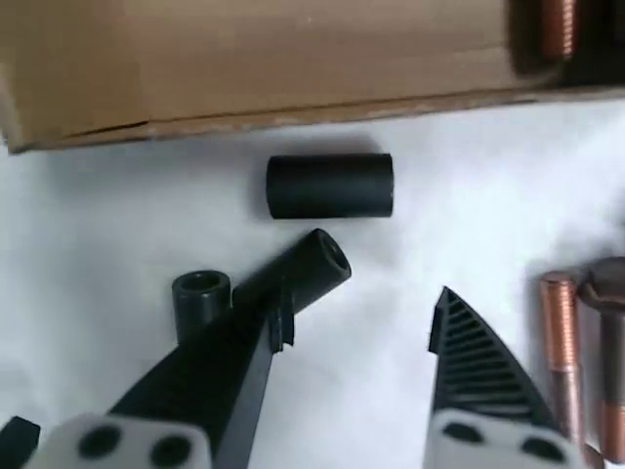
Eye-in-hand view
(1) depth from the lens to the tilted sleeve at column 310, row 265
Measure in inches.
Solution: About 5.3 inches
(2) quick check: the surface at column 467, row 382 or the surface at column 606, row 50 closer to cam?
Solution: The surface at column 467, row 382
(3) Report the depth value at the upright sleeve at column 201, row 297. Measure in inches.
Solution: About 5.4 inches
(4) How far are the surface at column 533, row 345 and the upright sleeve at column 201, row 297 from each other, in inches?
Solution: About 4.3 inches
